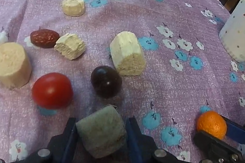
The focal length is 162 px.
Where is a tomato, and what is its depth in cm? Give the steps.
Pixel: (52, 90)
Endpoints: (48, 73), (55, 109)
Size in pixels = √((55 − 48)² + (109 − 73)²) = 37 px
Real size ≈ 2.8 cm
Distance = focal length × real size / size in pixels = 162 × 2.8 / 37 = 12.3 cm
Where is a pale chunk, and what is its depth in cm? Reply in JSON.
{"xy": [102, 137], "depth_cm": 9.9}
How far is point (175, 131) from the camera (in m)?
0.140
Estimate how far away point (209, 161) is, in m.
0.063
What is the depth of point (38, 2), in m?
0.188
